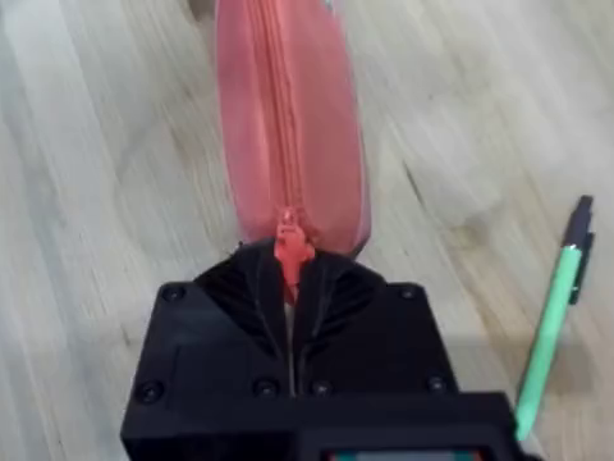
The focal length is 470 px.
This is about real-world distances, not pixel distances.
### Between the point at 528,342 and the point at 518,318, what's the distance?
1.5 cm

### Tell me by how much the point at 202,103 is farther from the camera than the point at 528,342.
4.4 cm

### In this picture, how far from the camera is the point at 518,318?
28.3 cm

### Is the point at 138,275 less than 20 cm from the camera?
no

